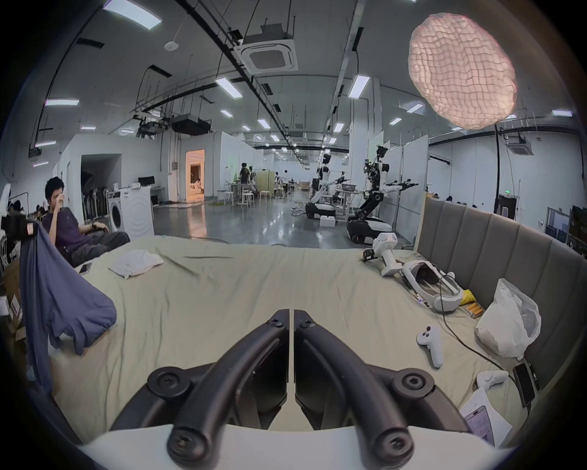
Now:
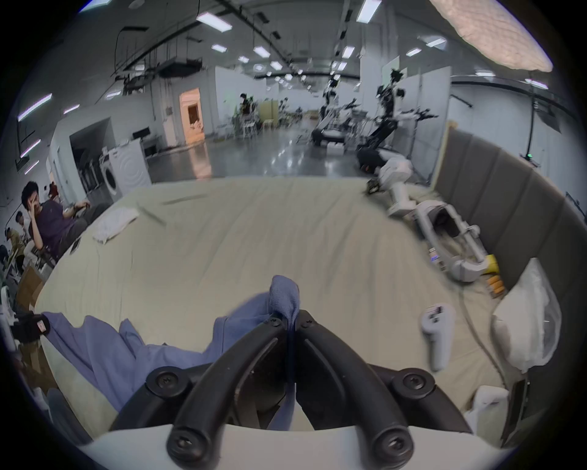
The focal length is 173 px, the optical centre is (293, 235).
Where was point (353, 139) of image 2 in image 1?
[343, 210]
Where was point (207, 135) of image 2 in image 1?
[207, 197]
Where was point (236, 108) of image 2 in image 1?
[236, 175]
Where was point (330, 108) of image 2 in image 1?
[322, 183]
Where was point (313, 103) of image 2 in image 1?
[305, 175]
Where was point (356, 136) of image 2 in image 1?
[345, 208]
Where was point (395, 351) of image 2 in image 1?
[403, 359]
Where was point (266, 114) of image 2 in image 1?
[263, 185]
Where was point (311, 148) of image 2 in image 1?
[305, 220]
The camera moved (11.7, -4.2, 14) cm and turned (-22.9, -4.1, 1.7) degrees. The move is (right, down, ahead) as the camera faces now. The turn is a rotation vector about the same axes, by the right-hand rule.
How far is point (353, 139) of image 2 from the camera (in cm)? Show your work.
Match in image 1: (343, 210)
Lens distortion: too large to triangulate
Estimated depth ≈ 344.6 cm
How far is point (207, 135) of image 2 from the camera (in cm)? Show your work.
Match in image 1: (207, 197)
Lens distortion: too large to triangulate
Estimated depth ≈ 553.3 cm
